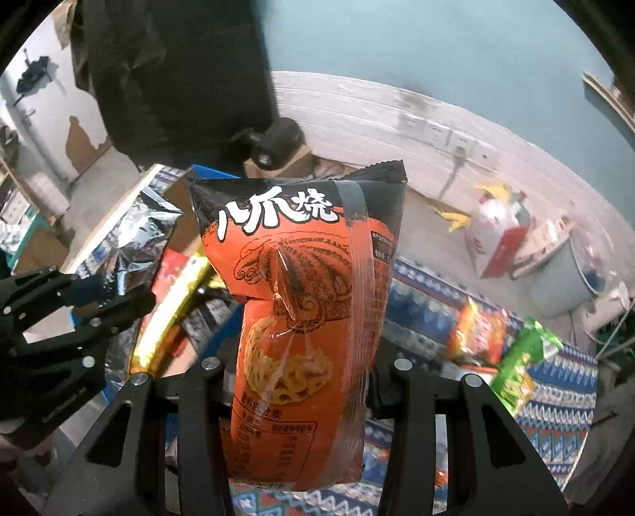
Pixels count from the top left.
With pixel (217, 364) as zero, what's the depth of pixel (445, 123)?
1. 496 millimetres
2. 116 millimetres
3. 1025 millimetres
4. 240 millimetres

1

Pixel (216, 389) is how far from the camera?
1. 42 millimetres
2. 126 millimetres
3. 73 millimetres
4. 220 millimetres

3

Is distance camera to pixel (376, 130) smaller than 1000 millimetres?
1. Yes
2. No

1

Checking: how far is pixel (397, 331) from my camera right now?
1. 287 millimetres
2. 163 millimetres
3. 52 millimetres
4. 92 millimetres

1

What is the distance between the camera and pixel (189, 124)?
1. 613 millimetres
2. 375 millimetres
3. 229 millimetres

1

Taking depth into account, what's the distance between pixel (189, 124) and pixel (376, 130)?
1. 6315 millimetres
2. 2905 millimetres
3. 1336 millimetres
4. 615 millimetres

4

Camera-to-pixel (329, 350) range?
1. 36 millimetres
2. 69 millimetres
3. 265 millimetres
4. 136 millimetres

2

